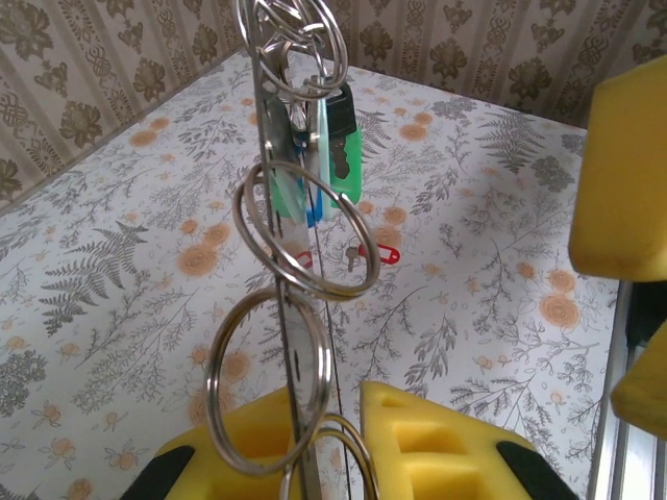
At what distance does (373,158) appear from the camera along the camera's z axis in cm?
57.9

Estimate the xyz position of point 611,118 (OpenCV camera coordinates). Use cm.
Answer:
(4.3, -2.1, 6.3)

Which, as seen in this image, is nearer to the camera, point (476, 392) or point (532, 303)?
point (476, 392)

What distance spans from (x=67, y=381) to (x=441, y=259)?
0.40m

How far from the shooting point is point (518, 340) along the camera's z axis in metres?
0.40

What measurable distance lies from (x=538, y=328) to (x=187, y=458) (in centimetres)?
42.1

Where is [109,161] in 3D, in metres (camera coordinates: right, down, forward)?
(-0.328, -0.128, 0.581)

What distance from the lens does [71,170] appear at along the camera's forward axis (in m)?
0.57

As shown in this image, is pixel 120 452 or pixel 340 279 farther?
pixel 340 279

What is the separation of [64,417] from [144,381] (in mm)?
71

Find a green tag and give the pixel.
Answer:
[352, 179]

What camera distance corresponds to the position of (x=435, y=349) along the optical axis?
39.9 centimetres

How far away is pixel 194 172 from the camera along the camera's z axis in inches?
22.24

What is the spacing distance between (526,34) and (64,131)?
0.71 m

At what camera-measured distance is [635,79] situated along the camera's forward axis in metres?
0.06

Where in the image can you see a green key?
[344, 140]

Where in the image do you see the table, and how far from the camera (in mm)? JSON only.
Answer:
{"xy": [125, 229], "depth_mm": 501}

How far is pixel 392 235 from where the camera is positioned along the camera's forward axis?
490 mm

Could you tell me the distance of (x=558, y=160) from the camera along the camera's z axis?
1.879 feet

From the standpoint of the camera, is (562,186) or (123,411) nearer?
(123,411)

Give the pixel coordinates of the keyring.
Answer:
(305, 355)
